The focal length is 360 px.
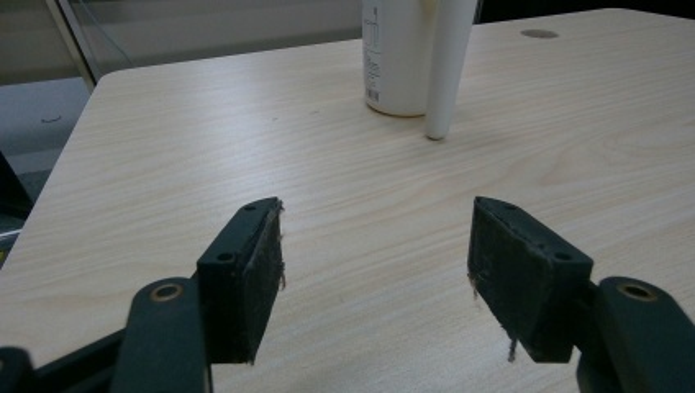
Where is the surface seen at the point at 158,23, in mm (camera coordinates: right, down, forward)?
(-738, -675, 1375)

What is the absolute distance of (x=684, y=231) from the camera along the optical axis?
0.180 m

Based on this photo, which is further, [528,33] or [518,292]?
[528,33]

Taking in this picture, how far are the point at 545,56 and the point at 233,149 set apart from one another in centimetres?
37.2

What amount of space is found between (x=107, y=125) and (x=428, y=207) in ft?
0.886

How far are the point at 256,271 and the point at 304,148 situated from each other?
18.5 cm

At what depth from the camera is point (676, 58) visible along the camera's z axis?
1.291 feet

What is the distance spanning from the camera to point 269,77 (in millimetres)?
373

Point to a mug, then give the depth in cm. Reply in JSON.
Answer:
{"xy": [397, 49], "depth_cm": 25.2}

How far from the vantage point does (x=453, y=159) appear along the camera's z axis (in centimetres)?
23.9

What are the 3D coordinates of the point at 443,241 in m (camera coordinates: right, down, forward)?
(0.048, 0.023, 0.179)

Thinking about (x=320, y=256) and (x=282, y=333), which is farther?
(x=320, y=256)

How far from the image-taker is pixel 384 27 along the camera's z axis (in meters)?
0.249

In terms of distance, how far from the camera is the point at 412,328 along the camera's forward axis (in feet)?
0.466

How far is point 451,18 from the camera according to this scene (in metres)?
0.204

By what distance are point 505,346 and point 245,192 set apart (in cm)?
15.8

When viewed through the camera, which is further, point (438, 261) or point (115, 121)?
point (115, 121)

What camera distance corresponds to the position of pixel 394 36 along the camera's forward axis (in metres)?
0.249
